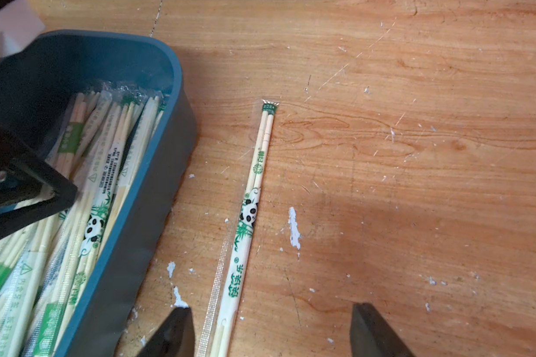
Please state the horizontal and vertical adjustment that aligns the gripper's axis with the shallow dark blue plastic tray seen at (24, 92). Give it in mm. 212 to the left, 21 up
Work out how far the shallow dark blue plastic tray seen at (24, 92) is from the camera's viewpoint. Give it in mm. Just the number. 248
